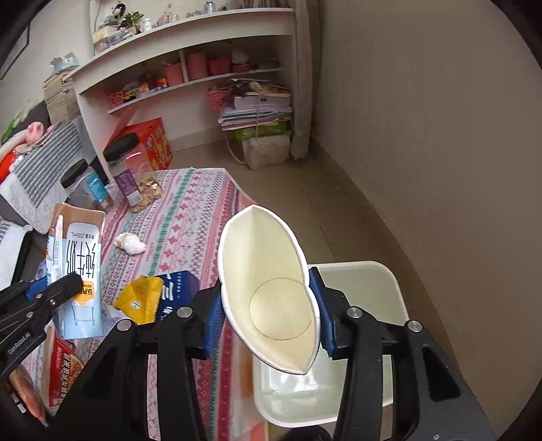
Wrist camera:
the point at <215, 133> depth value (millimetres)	1215
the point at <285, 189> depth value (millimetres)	876
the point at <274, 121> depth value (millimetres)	848
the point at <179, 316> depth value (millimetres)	72
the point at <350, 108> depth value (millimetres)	640
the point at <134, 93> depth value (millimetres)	785
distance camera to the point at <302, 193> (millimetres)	849
